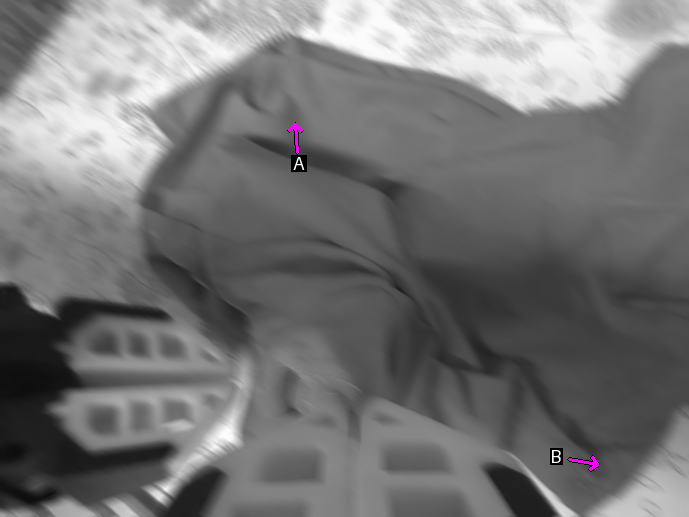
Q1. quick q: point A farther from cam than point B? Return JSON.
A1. {"answer": true}

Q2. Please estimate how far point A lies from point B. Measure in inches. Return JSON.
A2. {"answer_in": 10.9}

